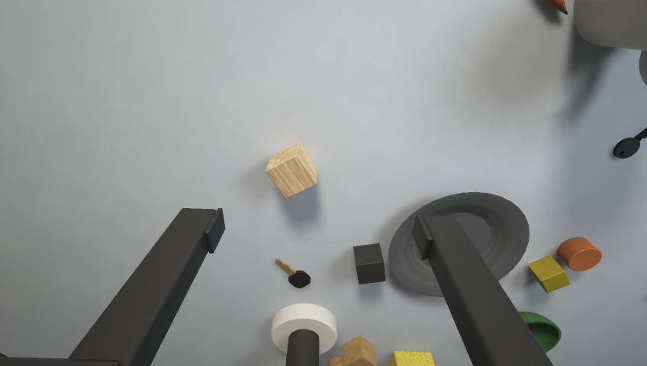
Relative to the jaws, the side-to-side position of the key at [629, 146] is 28.7 centimeters right.
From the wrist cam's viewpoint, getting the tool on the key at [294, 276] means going down.
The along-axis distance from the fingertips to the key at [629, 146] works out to 16.8 centimeters.
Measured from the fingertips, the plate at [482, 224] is 27.2 centimeters away.
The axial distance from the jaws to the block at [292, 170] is 13.7 centimeters.
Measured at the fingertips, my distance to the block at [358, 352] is 36.6 centimeters.
